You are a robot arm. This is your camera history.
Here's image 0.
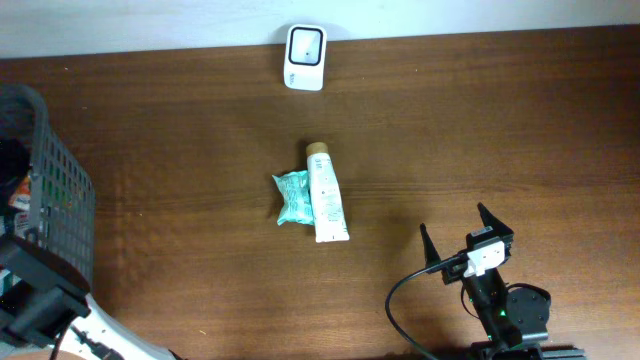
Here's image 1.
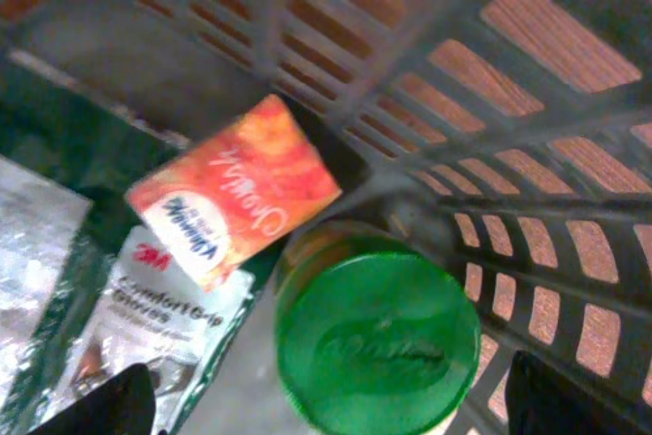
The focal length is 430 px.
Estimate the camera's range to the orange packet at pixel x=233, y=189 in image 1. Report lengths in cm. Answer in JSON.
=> {"result_cm": 15.1}
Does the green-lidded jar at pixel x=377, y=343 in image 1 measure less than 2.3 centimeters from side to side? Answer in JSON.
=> {"result": false}
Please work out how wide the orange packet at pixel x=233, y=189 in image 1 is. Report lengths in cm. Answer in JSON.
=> {"result_cm": 4.3}
